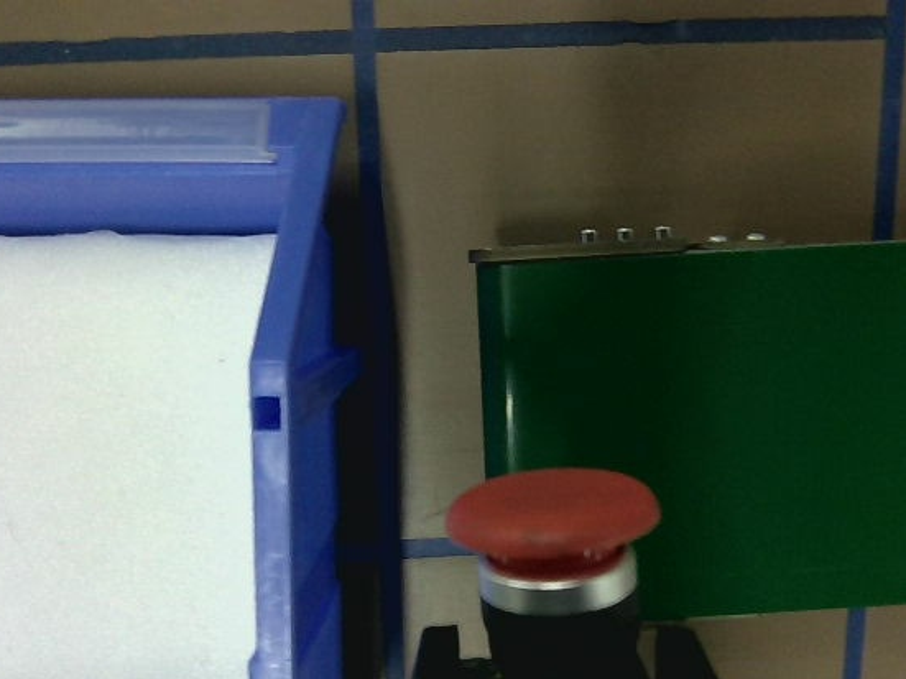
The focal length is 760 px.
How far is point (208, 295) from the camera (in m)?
0.329
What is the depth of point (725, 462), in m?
0.304
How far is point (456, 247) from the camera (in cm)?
35.6
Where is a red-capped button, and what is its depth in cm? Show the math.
Location: (543, 518)
Edges: (448, 519), (658, 519)
Span in pixels = 658 - 448 = 210 px
Actual span ~ 4.4 cm
Depth = focal length * actual span / span in pixels = 760 * 4.4 / 210 = 15.9 cm
